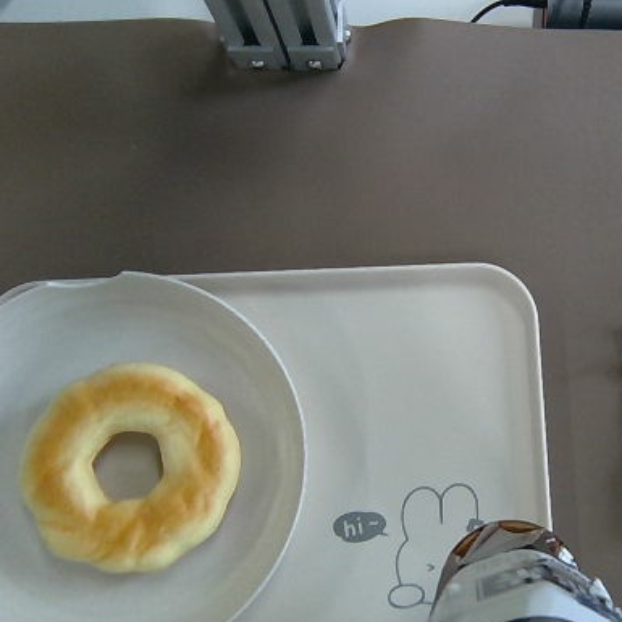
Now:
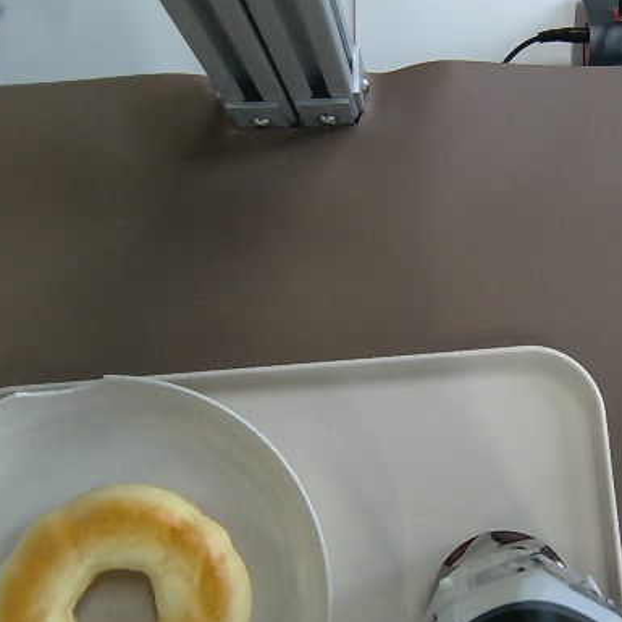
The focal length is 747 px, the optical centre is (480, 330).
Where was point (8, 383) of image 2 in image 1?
[36, 278]
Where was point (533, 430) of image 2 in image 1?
[479, 334]
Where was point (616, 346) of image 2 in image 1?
[551, 267]
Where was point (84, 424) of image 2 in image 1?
[102, 313]
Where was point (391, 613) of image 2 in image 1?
[356, 477]
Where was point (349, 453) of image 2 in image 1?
[325, 347]
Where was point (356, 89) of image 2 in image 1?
[339, 39]
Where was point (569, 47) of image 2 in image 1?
[530, 11]
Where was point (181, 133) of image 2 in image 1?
[186, 71]
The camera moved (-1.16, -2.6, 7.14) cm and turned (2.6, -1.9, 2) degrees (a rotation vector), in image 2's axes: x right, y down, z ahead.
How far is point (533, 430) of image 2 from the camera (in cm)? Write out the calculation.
In image 1: (479, 334)
Lens distortion: small
Without the rotation = (479, 334) rotated by (-2.6, 1.9, -2) degrees = (505, 368)
Disparity in y = 368 - 430 = -62 px
Pixels from centre = 368 - 330 = 38 px
Depth = (focal length * move down - pixels from centre * move ahead) / disparity = (747 * (-2.6) - 38 * 7.14) / (-62) = (-1942.2 - 271.32) / (-62) = -2213.52 / (-62) = 35.7 cm
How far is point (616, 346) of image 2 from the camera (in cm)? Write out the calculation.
In image 1: (551, 267)
Lens distortion: small
Without the rotation = (551, 267) rotated by (-2.6, 1.9, -2) degrees = (574, 298)
Disparity in y = 298 - 346 = -48 px
Pixels from centre = 298 - 330 = -32 px
Depth = (focal length * move down - pixels from centre * move ahead) / disparity = (747 * (-2.6) - (-32) * 7.14) / (-48) = (-1942.2 - (-228.48)) / (-48) = -1713.72 / (-48) = 35.7 cm
